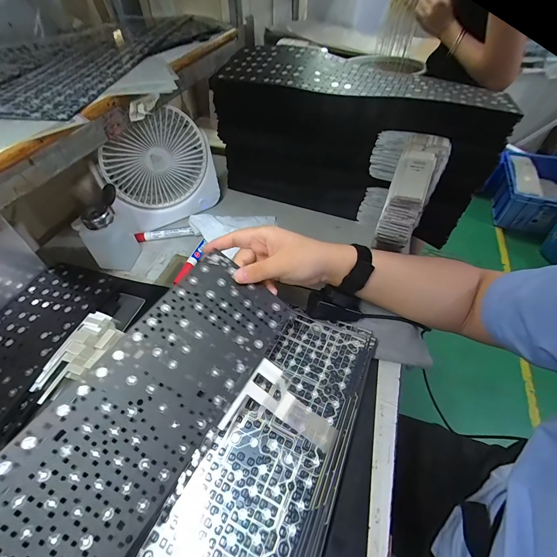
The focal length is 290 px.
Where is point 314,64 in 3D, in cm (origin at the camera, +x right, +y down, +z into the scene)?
(5.4, -32.7, 44.4)

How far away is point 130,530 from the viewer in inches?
8.92

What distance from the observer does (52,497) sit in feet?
0.72

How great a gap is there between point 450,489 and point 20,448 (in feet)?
1.93

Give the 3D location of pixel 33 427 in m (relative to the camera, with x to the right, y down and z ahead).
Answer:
(-0.196, 0.119, 0.232)

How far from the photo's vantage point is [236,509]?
0.874ft

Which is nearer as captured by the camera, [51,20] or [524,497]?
[524,497]

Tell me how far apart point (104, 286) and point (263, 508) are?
1.170 feet

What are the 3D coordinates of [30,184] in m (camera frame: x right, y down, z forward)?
(-0.214, -0.082, 0.252)

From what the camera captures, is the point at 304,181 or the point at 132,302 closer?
the point at 132,302

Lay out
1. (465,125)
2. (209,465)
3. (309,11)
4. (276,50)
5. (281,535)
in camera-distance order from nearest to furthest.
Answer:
(281,535)
(209,465)
(465,125)
(276,50)
(309,11)

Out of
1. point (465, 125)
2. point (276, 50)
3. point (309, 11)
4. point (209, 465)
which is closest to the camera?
point (209, 465)

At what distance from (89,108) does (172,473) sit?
34.6cm

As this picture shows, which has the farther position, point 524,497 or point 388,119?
point 388,119

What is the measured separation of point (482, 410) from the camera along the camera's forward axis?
3.945 feet

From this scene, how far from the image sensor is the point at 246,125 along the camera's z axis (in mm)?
507

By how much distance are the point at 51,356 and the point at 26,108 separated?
0.882 feet

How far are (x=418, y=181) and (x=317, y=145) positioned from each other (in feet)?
0.57

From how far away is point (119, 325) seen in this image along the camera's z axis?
393mm

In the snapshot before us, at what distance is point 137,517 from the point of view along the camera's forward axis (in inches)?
9.12

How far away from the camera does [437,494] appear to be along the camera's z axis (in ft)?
1.59

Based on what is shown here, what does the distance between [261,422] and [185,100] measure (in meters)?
0.89

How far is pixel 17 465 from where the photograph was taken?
0.22 m
